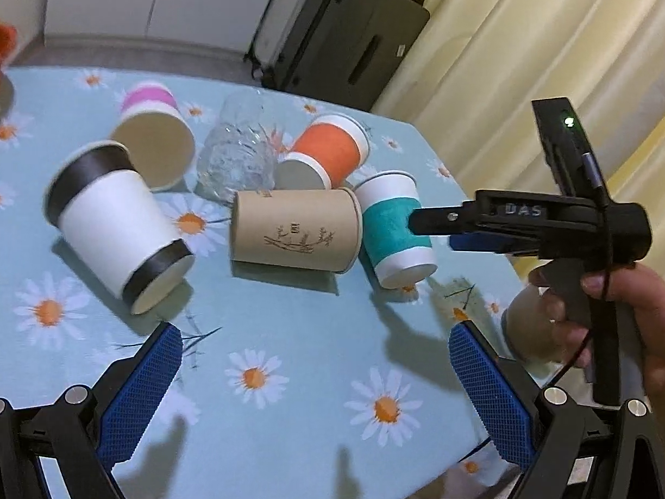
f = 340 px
* **pixel of the orange-banded cup:** column 330, row 154
* **black-banded white cup position in the image:** column 115, row 228
* **teal-banded cup pixel:** column 395, row 230
